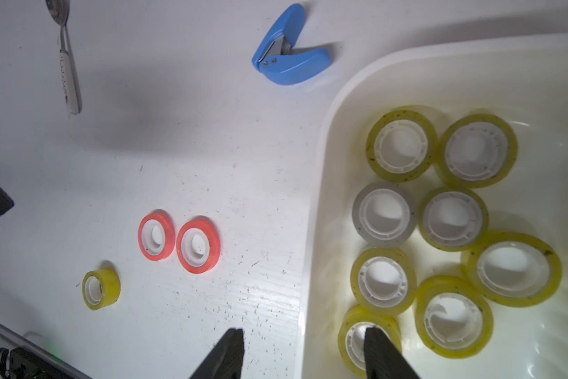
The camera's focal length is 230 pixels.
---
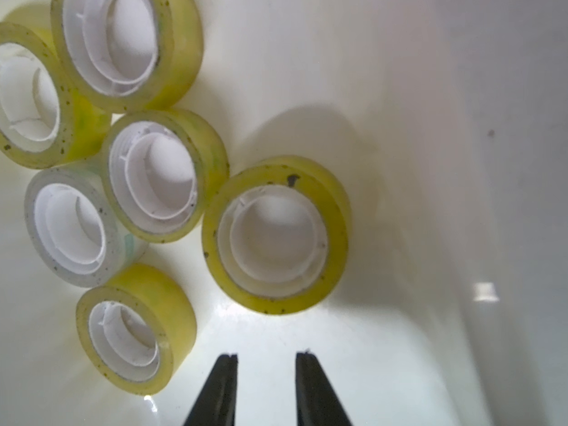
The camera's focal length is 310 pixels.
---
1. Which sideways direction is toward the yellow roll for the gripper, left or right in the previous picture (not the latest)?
right
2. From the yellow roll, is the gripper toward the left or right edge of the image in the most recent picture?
right
